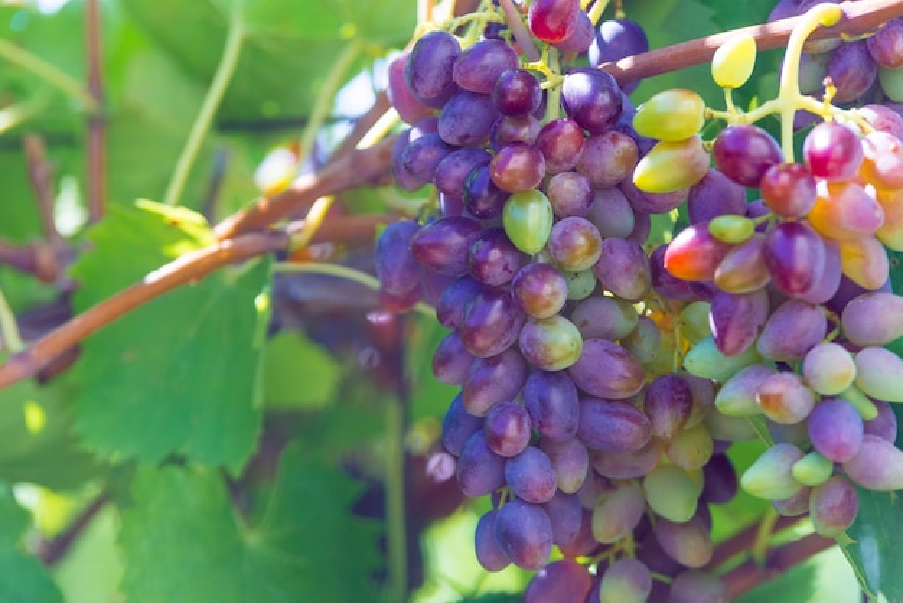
How far is the grape leaf at pixel (168,346) from me, looking through this camera? No need to be exact. approx. 0.72 m
closest to cam between the purple grape at pixel (608,371) and the point at (120,258)? the purple grape at pixel (608,371)
I want to know how far the green grape at pixel (717,361) is from the camera. No need to be exact. approx. 0.49 m
What's the distance from my viewpoint to the point at (895,45)? No need to be exact. approx. 0.51 m
